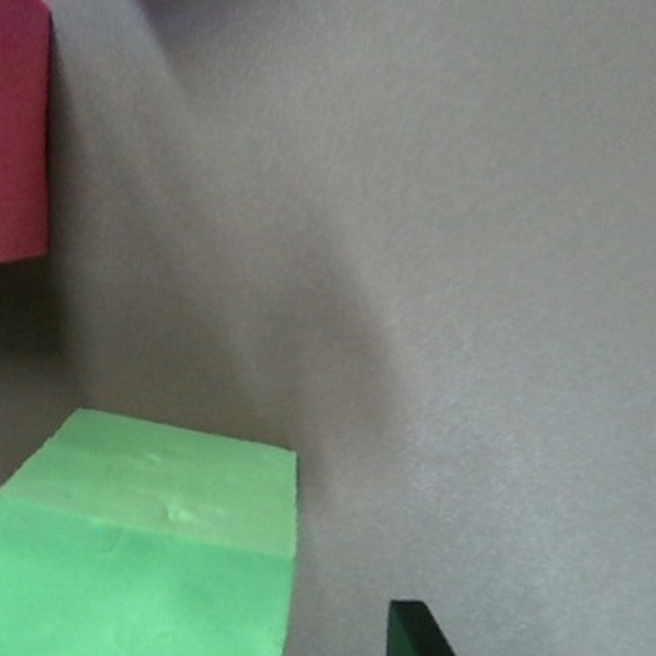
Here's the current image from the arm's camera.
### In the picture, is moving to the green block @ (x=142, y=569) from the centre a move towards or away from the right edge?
Away from.

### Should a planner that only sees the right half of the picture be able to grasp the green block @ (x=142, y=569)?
No.

